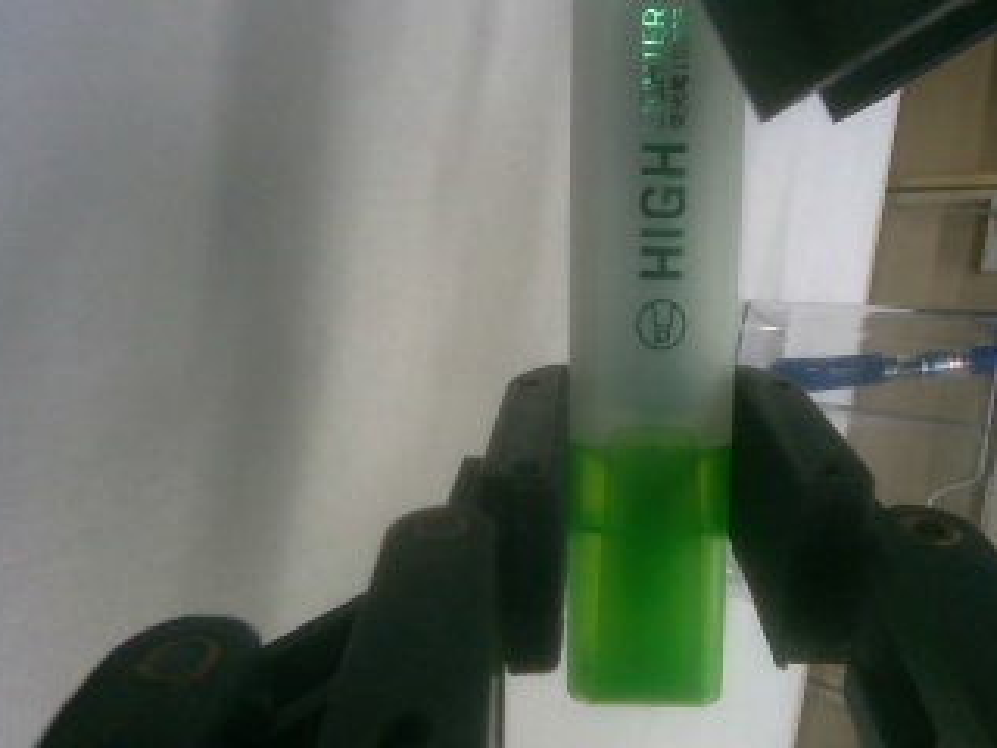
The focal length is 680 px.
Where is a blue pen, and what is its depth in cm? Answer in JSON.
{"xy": [861, 369], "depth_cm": 26.7}
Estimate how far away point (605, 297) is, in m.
0.078
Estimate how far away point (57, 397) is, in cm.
10.0
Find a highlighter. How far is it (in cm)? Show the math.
Location: (655, 95)
Endpoints: (572, 351), (734, 352)
Size in the image = √((734 − 572)² + (352 − 351)²) = 162 px
Real size ≈ 1.9 cm
Depth = focal length × real size / size in the image = 680 × 1.9 / 162 = 8.0 cm
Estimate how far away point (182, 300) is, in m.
0.112
